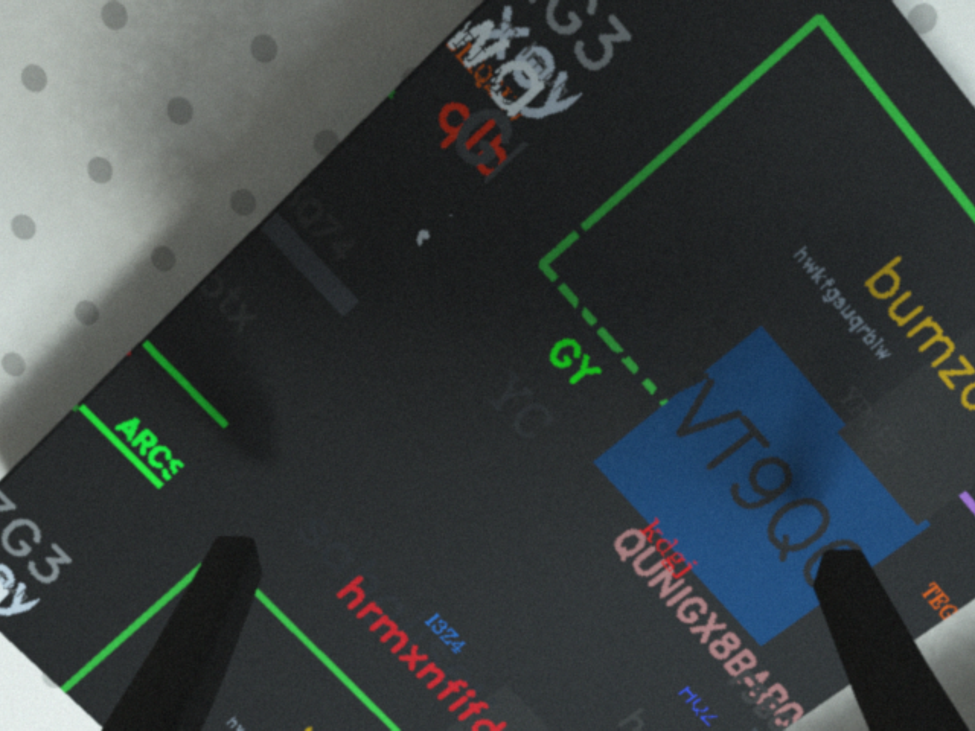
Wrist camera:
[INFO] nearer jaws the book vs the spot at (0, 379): the book
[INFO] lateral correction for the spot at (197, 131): left
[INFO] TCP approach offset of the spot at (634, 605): 1 cm
